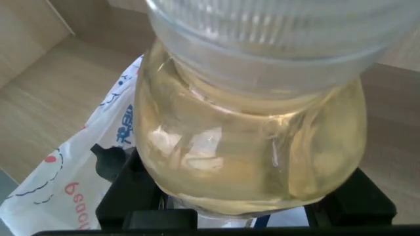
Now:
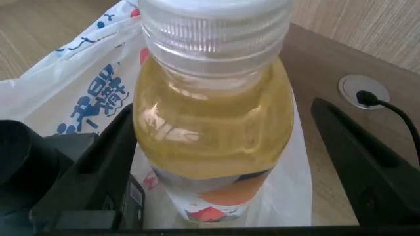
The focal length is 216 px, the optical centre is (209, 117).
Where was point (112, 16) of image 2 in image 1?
[126, 76]
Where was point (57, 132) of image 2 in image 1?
hidden
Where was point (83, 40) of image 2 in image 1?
[113, 95]
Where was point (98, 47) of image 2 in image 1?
[122, 97]
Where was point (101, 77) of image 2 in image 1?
[127, 113]
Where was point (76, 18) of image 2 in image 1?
[80, 68]
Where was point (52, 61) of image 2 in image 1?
[99, 113]
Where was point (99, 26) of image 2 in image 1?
[120, 84]
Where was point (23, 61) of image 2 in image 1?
[56, 112]
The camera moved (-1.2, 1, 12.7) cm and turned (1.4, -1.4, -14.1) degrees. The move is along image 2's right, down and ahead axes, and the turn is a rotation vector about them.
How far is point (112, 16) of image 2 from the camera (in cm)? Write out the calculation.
Match in image 1: (126, 76)
Lens distortion: small
With the camera's turn undone = (126, 76) rotated by (-1.4, 1.4, 14.1) degrees = (144, 64)
Shift in y = 64 - 16 = 48 px
Pixels from centre = 64 - 117 = -53 px
Depth = (focal length · move down - pixels from centre · move ahead) / shift = (216 · 1 - (-53) · 12.7) / 48 = (216 - (-673.1)) / 48 = 889.1 / 48 = 18.5 cm
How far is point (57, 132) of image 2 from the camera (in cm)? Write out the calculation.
Match in image 1: hidden, so can't triangulate
Depth by eye ≈ 17.7 cm
